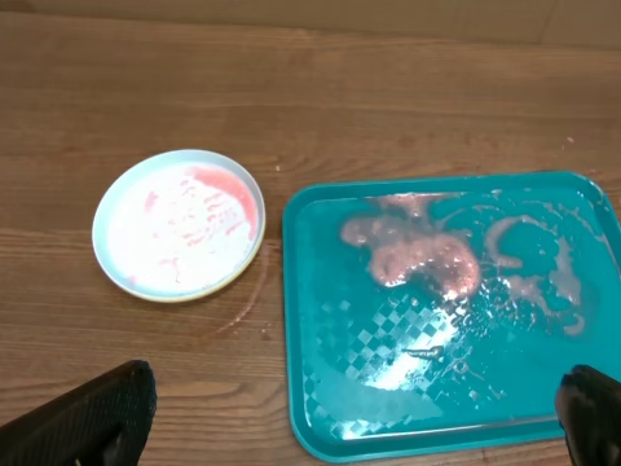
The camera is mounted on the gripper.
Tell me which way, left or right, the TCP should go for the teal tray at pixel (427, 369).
Right
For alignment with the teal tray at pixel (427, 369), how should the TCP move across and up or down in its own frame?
Right: 7.1 cm; down: 24.4 cm
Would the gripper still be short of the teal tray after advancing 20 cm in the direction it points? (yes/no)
Yes
